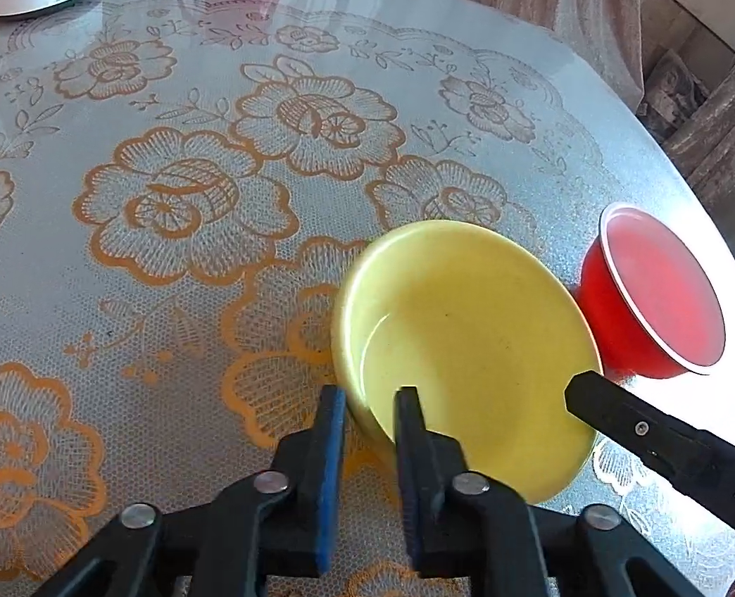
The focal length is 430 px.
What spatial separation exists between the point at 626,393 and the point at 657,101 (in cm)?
252.1

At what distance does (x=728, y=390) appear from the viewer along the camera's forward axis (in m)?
0.252

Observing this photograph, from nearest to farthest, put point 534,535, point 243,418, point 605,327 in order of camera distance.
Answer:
1. point 534,535
2. point 243,418
3. point 605,327

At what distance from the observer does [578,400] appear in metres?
0.151

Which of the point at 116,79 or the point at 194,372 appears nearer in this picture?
the point at 194,372

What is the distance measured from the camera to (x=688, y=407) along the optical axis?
8.96 inches

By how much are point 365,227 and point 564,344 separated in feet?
0.372

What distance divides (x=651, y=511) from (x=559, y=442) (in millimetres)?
103

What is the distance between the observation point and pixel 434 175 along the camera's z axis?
26.2cm

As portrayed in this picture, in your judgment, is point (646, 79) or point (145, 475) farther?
point (646, 79)

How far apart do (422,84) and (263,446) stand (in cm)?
30.0

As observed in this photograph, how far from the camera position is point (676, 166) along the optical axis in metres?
1.765

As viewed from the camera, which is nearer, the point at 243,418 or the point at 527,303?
the point at 243,418

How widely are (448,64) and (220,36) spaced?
0.685ft

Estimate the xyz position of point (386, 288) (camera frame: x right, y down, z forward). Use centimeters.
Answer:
(0.8, -0.4, 17.4)

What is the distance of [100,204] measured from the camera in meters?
0.180

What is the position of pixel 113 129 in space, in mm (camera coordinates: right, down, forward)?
(-149, -98, 208)

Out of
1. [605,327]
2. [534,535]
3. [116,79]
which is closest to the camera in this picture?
[534,535]

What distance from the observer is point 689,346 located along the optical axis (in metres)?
0.210

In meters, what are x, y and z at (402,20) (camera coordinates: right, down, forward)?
(0.038, -0.299, 0.397)

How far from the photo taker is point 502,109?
0.344m

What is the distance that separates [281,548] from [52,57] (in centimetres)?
36.0

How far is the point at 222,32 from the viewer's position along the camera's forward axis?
0.960 ft
